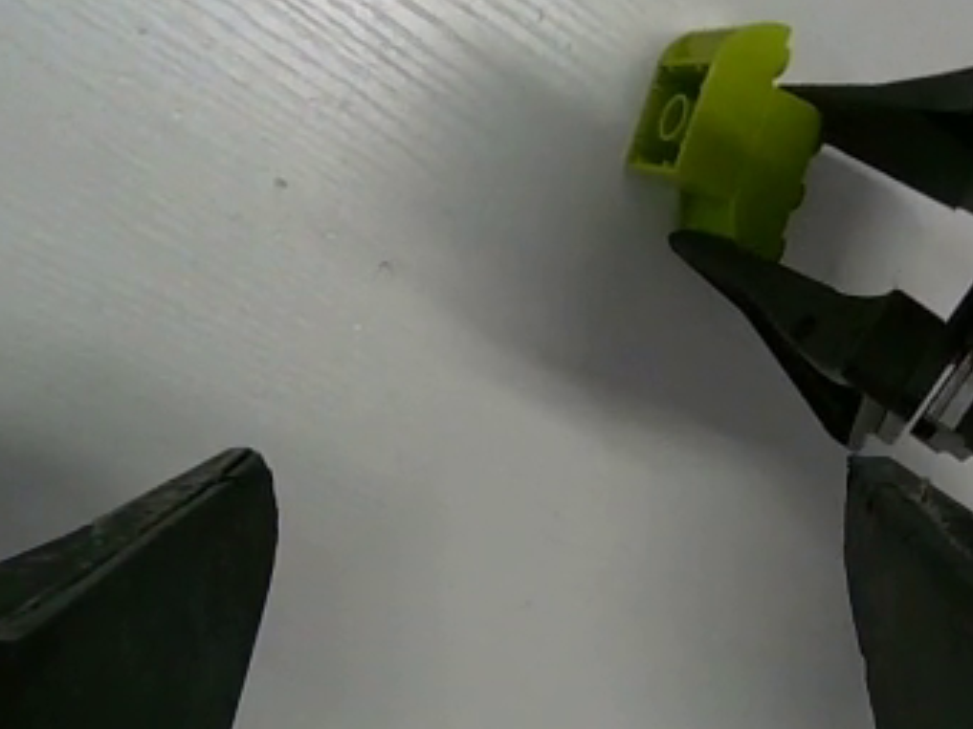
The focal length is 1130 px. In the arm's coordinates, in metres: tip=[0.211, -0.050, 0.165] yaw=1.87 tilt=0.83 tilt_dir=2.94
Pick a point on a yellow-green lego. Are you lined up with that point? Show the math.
Yellow-green lego: at (721, 133)
Going straight down, the gripper lands at: (289, 319)
Error right in the image ≈ 0.106 m
Error up in the image ≈ 0.047 m
Image right, in the arm's axes = (cos(yaw), sin(yaw)) = (cos(1.87), sin(1.87)) = (-0.295, 0.956)
Image up, in the arm's axes = (-sin(yaw), cos(yaw)) = (-0.956, -0.295)
Move = error right · image right + error up · image up = 0.106 · (-0.295, 0.956) + 0.047 · (-0.956, -0.295) = (-0.076, 0.087) m
Goal = tip + move = (0.211, -0.050) + (-0.076, 0.087) = (0.135, 0.037) m
Length of the move = √((-0.076)² + 0.087²) = 0.116 m
Lined up (within 0.02 m)? 0.116 ≥ 0.02, so no
